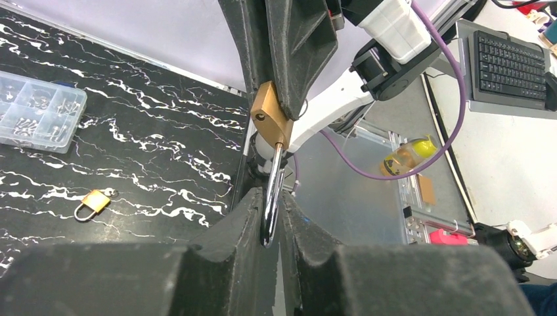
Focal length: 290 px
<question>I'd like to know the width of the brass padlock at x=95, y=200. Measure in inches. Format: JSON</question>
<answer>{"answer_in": 1.6}</answer>
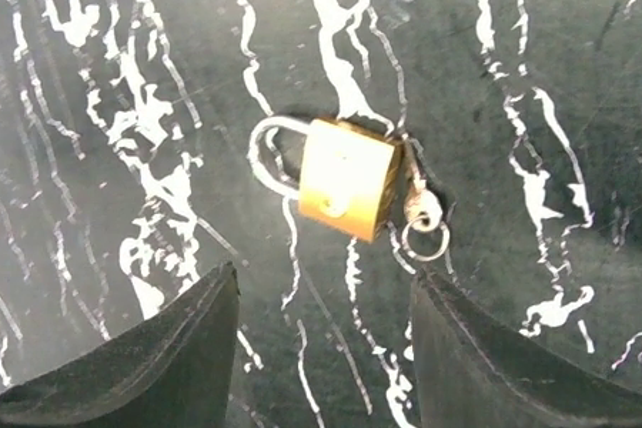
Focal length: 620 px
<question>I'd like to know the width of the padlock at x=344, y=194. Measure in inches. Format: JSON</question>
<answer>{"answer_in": 1.5}</answer>
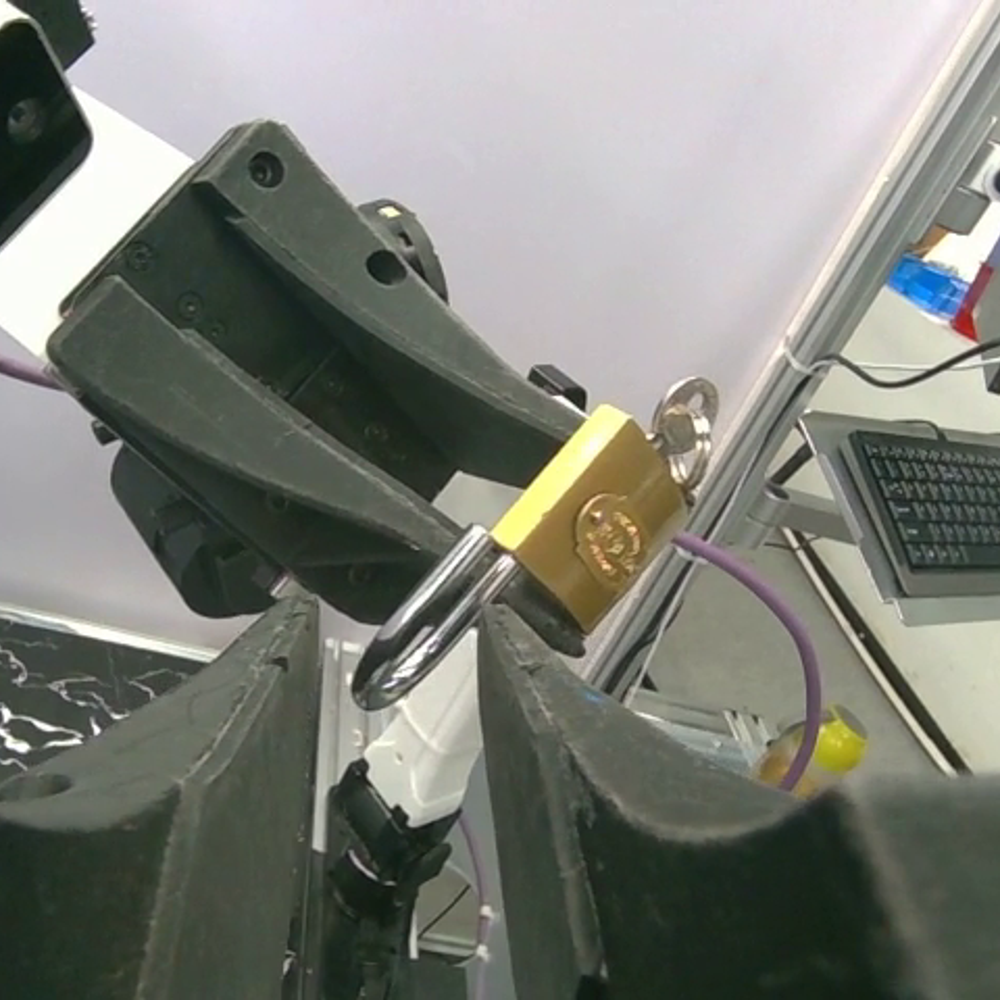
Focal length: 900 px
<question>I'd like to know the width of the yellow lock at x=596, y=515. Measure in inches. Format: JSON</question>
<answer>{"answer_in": 1.2}</answer>
